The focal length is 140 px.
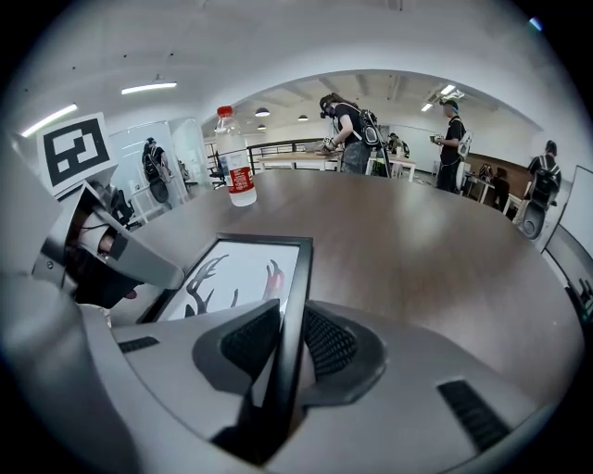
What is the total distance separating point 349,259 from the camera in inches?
6.16

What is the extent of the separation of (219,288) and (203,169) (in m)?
5.307

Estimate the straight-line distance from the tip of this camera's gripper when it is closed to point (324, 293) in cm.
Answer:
4.0

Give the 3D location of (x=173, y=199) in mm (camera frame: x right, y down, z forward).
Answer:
(-3130, -884, 2938)

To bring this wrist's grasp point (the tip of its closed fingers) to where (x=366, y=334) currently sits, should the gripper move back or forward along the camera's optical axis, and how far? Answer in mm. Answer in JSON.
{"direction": "back", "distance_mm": 50}

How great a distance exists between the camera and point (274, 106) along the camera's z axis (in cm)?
381.5

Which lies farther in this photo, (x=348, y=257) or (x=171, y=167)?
(x=171, y=167)

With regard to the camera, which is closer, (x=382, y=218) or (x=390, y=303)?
(x=390, y=303)

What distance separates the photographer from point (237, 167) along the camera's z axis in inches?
10.64

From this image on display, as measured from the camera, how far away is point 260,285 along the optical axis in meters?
0.128

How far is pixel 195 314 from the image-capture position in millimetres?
101

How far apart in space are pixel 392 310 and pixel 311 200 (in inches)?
10.34

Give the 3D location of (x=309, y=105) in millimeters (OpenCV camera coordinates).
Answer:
(521, -4161, 3574)

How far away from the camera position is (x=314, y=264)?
155 mm

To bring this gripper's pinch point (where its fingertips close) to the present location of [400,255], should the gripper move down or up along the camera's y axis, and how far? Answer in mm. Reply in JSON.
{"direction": "up", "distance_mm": 24}

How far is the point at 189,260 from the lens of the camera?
0.571 feet

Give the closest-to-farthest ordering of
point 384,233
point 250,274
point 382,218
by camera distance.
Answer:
point 250,274 < point 384,233 < point 382,218

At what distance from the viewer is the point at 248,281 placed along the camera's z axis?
132 millimetres

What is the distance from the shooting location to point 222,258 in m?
0.160

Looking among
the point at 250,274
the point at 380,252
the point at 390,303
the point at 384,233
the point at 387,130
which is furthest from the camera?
the point at 387,130

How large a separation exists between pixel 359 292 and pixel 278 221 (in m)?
0.170

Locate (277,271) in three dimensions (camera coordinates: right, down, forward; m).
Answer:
(-0.017, 0.040, 0.141)

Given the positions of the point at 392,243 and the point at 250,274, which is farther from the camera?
the point at 392,243

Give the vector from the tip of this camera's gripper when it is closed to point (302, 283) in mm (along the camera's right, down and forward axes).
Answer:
(15, -6, 20)

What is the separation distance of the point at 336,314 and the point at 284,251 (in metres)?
0.100

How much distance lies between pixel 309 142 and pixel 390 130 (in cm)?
349.0

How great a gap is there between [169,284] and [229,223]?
0.167 metres
